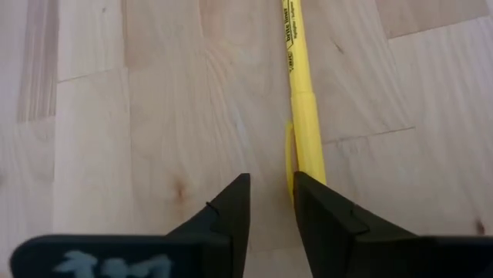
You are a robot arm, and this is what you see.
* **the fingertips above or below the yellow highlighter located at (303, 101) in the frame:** below
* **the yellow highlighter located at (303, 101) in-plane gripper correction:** right by 1.5 centimeters, up by 3.2 centimeters
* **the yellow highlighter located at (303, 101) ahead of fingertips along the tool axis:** 1.8 centimeters
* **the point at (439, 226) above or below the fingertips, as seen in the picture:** below
